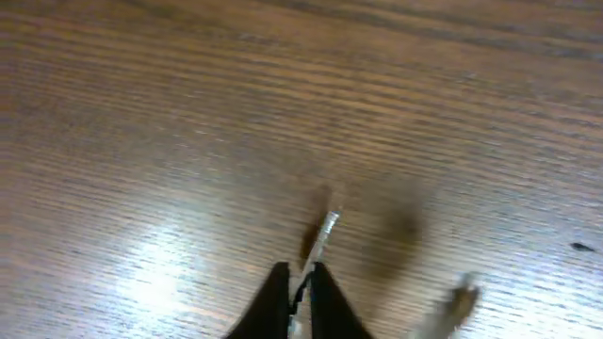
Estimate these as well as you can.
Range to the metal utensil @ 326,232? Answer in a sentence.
The distance between the lens and the metal utensil @ 326,232 is 10.0 cm.
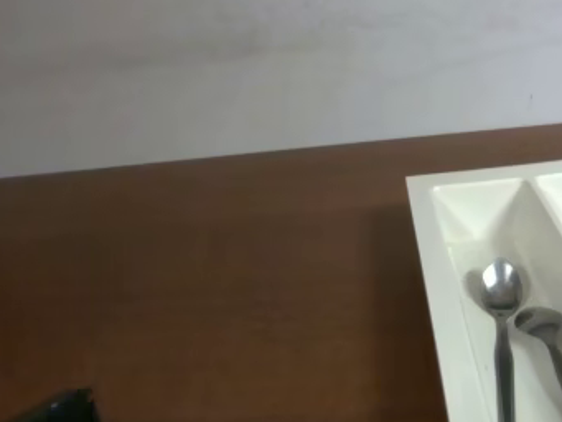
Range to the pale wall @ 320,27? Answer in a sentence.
The distance between the lens and the pale wall @ 320,27 is 56.9 cm.
